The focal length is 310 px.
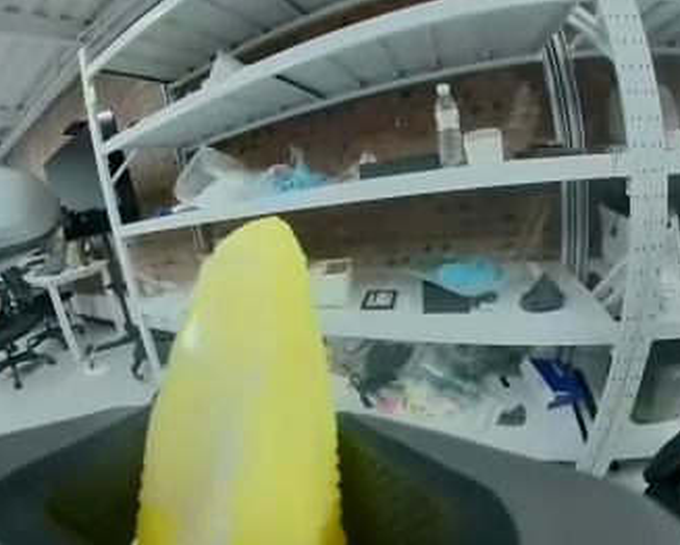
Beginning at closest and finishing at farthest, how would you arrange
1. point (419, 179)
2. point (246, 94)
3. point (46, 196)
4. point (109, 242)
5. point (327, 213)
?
point (46, 196) → point (419, 179) → point (246, 94) → point (327, 213) → point (109, 242)

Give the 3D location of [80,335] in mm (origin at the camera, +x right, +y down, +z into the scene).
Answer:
(-2402, 654, 2261)

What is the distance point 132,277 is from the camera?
1.31 meters

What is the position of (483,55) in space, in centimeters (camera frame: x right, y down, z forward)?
(55.6, -75.1, 98.9)

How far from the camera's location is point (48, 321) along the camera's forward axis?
2.15 m

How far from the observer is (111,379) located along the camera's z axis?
5.313 feet

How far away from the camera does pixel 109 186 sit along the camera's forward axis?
3.825 ft

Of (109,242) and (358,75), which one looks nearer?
(358,75)

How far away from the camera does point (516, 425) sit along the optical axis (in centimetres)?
97.8

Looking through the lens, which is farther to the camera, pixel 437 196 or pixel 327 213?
pixel 327 213

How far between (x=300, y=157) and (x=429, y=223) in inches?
24.79

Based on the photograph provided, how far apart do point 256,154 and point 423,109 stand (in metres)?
0.84

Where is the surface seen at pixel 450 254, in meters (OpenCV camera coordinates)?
(0.490, -0.075, 1.416)

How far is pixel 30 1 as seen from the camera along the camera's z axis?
0.97 meters

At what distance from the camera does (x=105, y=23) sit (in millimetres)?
1322

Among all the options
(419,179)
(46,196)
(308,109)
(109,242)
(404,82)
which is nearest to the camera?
(46,196)

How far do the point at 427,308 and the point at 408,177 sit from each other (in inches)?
15.44

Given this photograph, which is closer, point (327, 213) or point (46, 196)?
point (46, 196)

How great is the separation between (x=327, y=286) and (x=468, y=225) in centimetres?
71.0

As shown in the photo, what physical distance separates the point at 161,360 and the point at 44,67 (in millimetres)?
3058

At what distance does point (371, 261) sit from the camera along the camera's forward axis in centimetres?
154.1

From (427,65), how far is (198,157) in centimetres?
94.2

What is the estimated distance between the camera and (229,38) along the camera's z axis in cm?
119.5
